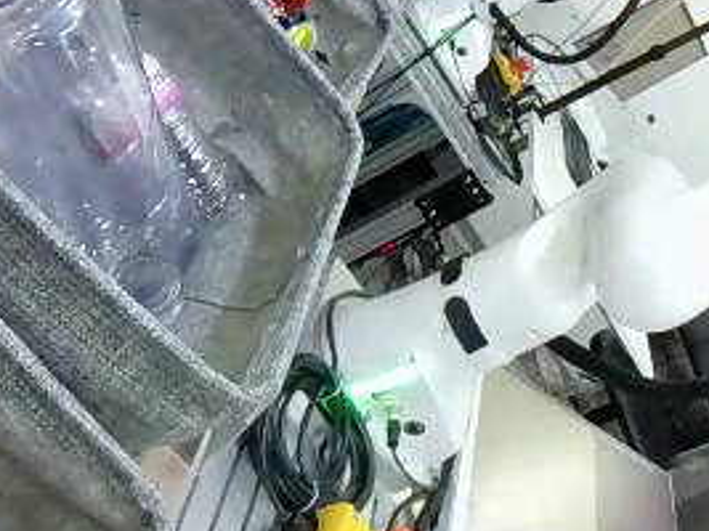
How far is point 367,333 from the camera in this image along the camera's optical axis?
0.952 meters

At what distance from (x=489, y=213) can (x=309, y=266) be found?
1.851m

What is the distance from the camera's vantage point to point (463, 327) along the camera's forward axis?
0.908 m

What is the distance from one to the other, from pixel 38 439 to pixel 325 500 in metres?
0.520

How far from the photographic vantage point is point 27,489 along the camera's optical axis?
1.164 feet

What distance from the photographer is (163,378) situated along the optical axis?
0.390m

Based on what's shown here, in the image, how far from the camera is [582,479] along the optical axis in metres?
1.167

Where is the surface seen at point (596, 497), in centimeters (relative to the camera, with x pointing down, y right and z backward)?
(29.0, 30.3, -115.9)

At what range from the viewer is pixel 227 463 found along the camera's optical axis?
2.517 ft

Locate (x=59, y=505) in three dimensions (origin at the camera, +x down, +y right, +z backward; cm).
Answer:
(9.1, -11.6, -35.6)

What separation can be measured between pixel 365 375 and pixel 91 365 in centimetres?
56.6

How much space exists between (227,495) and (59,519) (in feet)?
1.311

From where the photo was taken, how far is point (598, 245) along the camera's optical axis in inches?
31.84

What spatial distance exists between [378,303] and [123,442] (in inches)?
22.47

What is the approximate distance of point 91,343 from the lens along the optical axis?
1.257 ft

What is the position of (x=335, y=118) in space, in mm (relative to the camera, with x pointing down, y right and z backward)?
(-95, -13, -616)

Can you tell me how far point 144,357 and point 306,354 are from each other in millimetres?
513

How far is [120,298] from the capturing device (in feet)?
1.218
